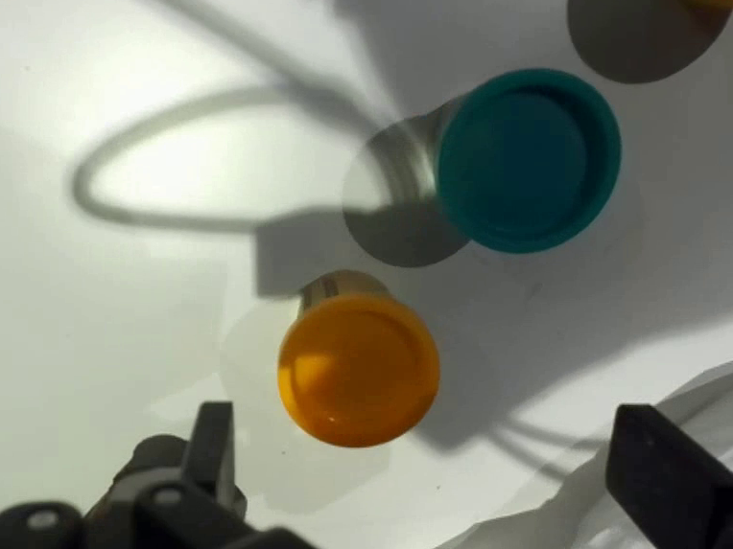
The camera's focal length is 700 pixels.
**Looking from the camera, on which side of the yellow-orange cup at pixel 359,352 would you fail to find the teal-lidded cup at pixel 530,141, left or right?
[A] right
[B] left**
B

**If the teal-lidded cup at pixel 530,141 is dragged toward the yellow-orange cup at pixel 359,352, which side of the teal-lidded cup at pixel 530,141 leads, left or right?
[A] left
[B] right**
A

